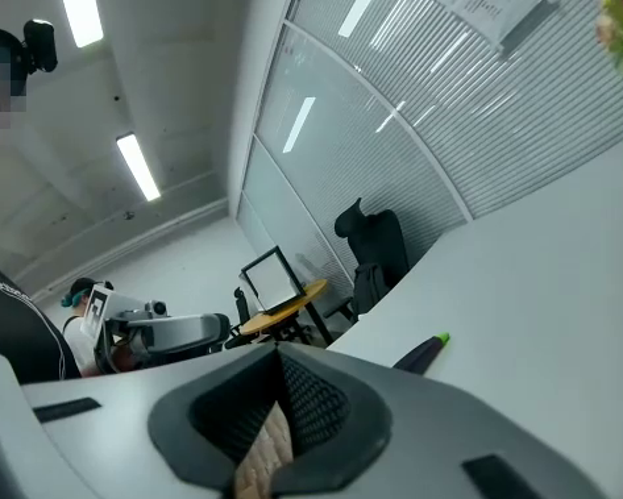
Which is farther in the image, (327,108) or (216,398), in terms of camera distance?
(327,108)

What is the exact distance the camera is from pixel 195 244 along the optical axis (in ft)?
11.761

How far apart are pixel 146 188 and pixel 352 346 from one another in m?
3.023

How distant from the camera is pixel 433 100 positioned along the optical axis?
71.1cm

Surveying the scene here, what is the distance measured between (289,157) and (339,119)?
2.239 ft

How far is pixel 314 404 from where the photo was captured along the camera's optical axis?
7.4 centimetres

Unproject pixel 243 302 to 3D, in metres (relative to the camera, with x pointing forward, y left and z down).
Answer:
(3.256, 1.177, 0.927)

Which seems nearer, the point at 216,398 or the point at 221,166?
the point at 216,398

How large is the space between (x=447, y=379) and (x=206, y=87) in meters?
3.519

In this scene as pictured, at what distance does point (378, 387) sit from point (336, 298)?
7.215 feet

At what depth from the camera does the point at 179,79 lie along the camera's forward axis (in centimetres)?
174.8

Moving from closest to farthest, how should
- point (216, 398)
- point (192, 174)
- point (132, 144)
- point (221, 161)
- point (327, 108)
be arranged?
point (216, 398)
point (327, 108)
point (132, 144)
point (221, 161)
point (192, 174)

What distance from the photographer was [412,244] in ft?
3.882

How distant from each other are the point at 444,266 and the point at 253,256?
12.056 feet

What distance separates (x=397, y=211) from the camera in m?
1.167

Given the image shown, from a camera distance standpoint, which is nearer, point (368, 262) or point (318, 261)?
point (368, 262)

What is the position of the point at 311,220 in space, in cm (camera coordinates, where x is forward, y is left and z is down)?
(189.3, -0.2, -27.7)

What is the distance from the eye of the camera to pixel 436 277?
2.017 feet

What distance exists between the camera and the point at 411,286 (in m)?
0.673

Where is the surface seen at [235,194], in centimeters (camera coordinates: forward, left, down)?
(319.5, 130.4, -96.7)

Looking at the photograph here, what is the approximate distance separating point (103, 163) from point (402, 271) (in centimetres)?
400.7

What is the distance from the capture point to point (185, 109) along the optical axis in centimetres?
220.0

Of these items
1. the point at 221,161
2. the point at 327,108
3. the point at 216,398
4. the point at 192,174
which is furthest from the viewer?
the point at 192,174
